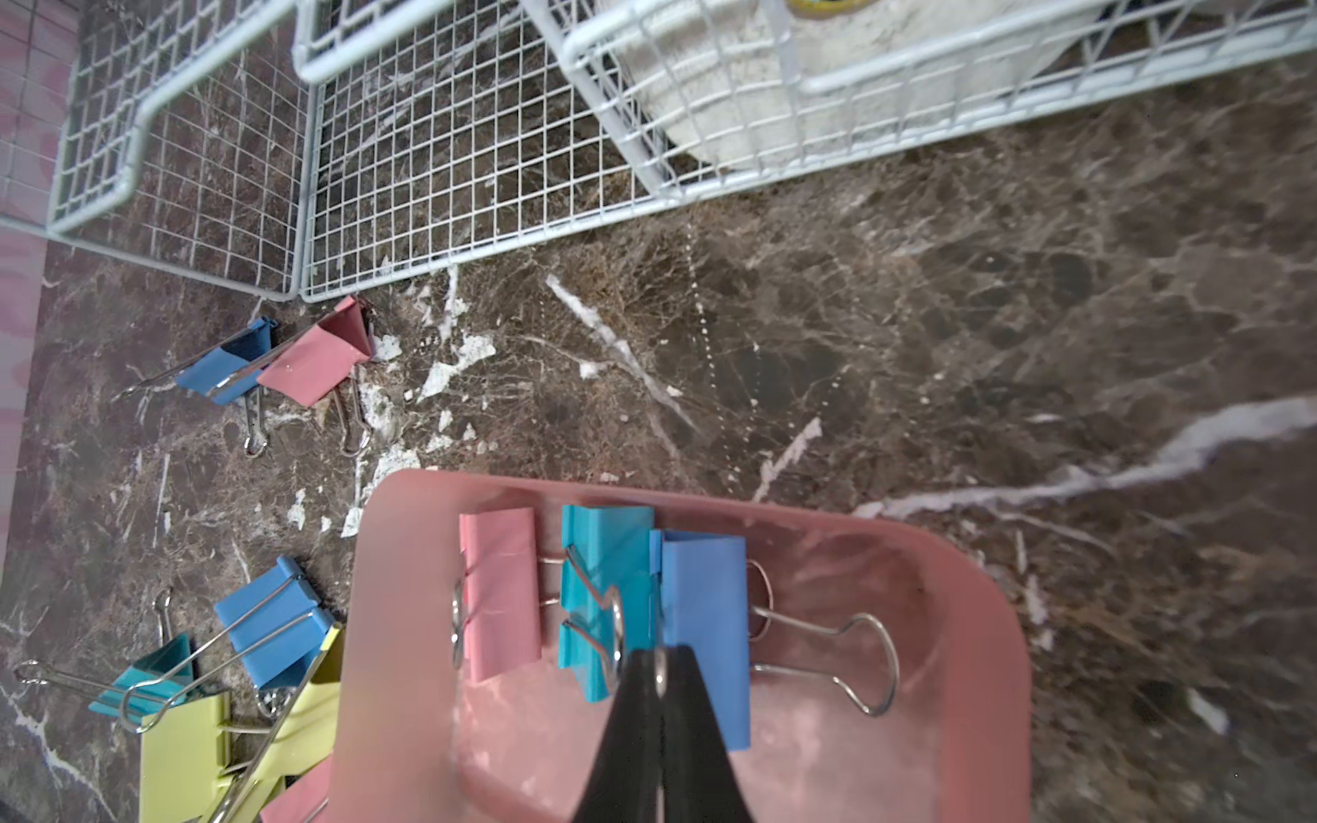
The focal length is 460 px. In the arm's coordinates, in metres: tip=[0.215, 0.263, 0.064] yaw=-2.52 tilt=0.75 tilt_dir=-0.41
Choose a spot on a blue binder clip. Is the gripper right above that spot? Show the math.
Blue binder clip: pixel (706, 605)
Spot straight below the gripper: (708, 632)
Gap right in the picture: about 0.000 m
Gap up in the picture: about 0.006 m
Picture right, in the arm's axes = (cos(yaw), sin(yaw)) = (cos(-2.52), sin(-2.52)) = (-0.813, -0.582)
Picture up, in the arm's axes = (-sin(yaw), cos(yaw)) = (0.582, -0.813)
Move = gap right * picture right + gap up * picture up = 0.000 * (-0.813, -0.582) + 0.006 * (0.582, -0.813) = (0.003, -0.005) m
New position = tip + move = (0.215, 0.263) + (0.003, -0.005) = (0.218, 0.258) m
Length of the move = sqrt(0.003^2 + (-0.005)^2) = 0.006 m
Lined up (within 0.02 m)? 0.006 < 0.02, so yes
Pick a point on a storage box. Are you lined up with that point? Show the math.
Storage box: pixel (400, 571)
Spot straight below the gripper: (708, 632)
Gap right in the picture: about -0.115 m
Gap up in the picture: about 0.008 m
Picture right, in the arm's axes = (cos(yaw), sin(yaw)) = (cos(-2.52), sin(-2.52)) = (-0.813, -0.582)
Picture up, in the arm's axes = (-sin(yaw), cos(yaw)) = (0.582, -0.813)
Move = gap right * picture right + gap up * picture up = -0.115 * (-0.813, -0.582) + 0.008 * (0.582, -0.813) = (0.098, 0.060) m
New position = tip + move = (0.215, 0.263) + (0.098, 0.060) = (0.313, 0.323) m
Length of the move = sqrt(0.098^2 + 0.060^2) = 0.115 m
Lined up (within 0.02 m)? 0.115 >= 0.02, so no
